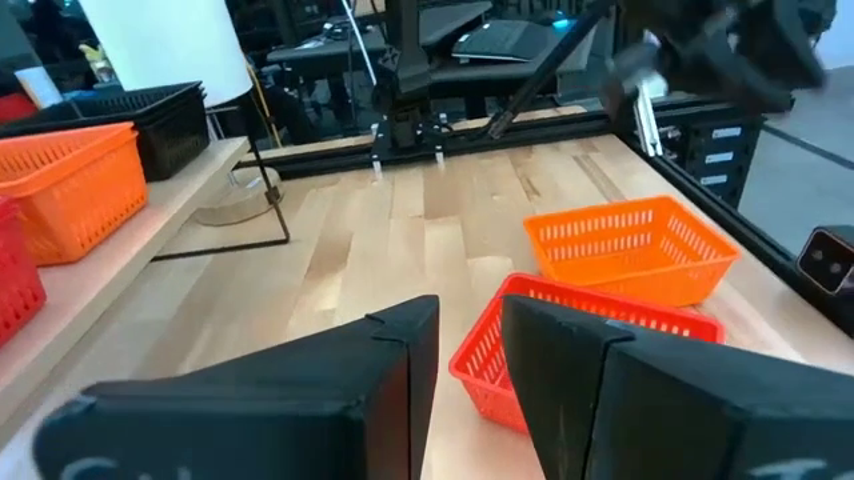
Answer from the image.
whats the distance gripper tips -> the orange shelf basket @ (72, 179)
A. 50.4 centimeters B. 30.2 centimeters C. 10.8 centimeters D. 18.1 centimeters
B.
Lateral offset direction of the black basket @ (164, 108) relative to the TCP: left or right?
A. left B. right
A.
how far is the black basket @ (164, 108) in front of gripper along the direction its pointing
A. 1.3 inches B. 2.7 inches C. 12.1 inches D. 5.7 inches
C.
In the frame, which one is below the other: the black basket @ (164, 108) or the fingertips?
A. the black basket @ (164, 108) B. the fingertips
B.
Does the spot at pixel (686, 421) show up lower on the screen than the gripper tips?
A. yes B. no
A.
